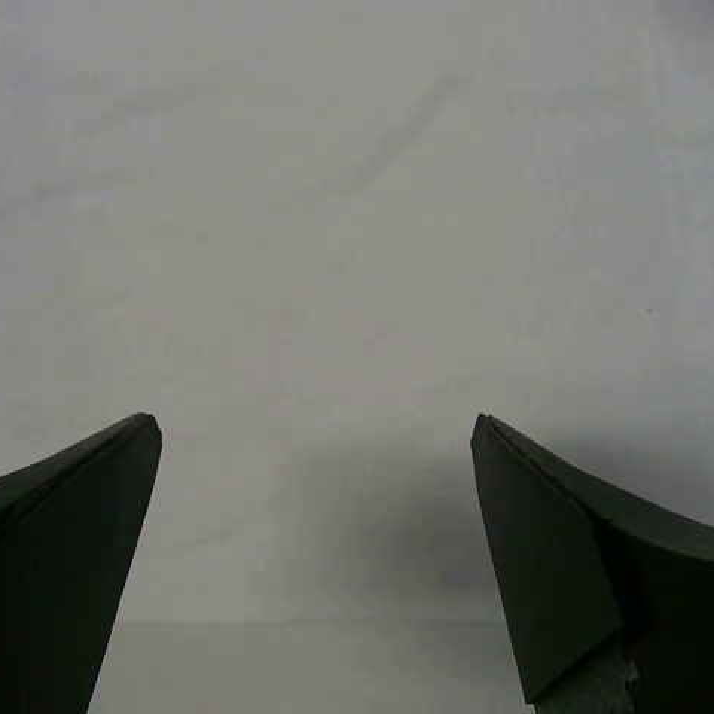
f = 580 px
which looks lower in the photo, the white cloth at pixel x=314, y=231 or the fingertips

the fingertips

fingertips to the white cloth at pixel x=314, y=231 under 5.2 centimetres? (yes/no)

no

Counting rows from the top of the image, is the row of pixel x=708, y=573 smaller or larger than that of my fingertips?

larger

